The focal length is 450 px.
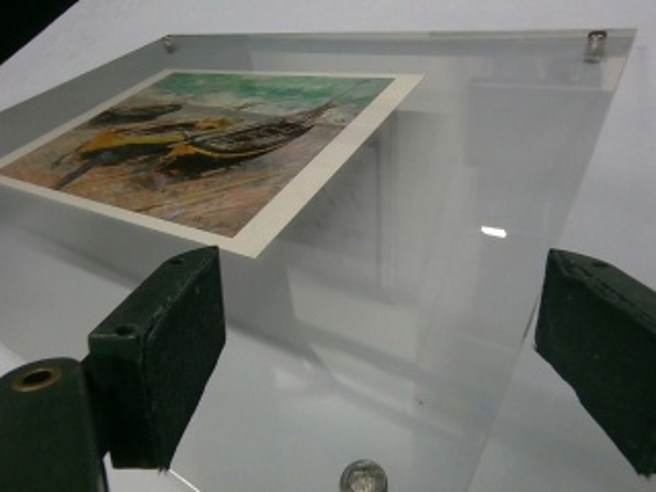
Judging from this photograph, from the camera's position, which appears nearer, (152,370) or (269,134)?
(152,370)

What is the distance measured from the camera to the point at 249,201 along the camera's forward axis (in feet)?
0.499

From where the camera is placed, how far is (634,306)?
7.1 cm

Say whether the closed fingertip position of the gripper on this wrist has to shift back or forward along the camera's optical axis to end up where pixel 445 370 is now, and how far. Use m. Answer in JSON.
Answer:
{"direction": "forward", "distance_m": 0.031}

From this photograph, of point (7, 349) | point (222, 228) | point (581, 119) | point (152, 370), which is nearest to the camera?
point (152, 370)

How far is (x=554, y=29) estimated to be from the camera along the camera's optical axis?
0.225 m

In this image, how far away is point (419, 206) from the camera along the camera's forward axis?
0.186 m

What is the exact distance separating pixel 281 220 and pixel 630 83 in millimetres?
166

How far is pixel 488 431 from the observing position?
0.128 metres

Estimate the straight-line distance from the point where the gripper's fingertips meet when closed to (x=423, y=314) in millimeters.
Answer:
52

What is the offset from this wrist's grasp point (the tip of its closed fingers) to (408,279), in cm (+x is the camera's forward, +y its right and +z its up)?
(5.5, 1.8, -0.6)

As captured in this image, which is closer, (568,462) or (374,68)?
(568,462)

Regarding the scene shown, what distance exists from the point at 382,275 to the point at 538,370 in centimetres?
6.3

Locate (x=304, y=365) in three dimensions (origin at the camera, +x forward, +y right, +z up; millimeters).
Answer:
(160, -8, -43)

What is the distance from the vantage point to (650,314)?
68 millimetres

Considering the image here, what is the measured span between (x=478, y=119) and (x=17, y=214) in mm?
285

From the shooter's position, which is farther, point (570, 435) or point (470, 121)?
point (470, 121)

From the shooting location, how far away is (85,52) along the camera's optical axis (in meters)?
0.429

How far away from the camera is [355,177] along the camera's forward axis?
0.683 ft

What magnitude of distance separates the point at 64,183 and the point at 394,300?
147mm

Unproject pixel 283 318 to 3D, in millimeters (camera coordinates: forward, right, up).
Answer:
(175, -17, -28)

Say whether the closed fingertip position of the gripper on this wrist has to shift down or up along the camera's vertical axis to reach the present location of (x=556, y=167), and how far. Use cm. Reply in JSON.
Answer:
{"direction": "up", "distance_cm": 3.8}

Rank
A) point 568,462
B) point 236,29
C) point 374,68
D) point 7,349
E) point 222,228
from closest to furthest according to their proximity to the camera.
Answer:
point 568,462 → point 222,228 → point 7,349 → point 374,68 → point 236,29

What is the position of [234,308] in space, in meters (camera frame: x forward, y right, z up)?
(0.186, -0.038, -0.026)

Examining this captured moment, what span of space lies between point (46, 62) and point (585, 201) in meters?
0.501

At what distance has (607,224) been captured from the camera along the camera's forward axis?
0.153 meters

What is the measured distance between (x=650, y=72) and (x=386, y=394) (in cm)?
17.8
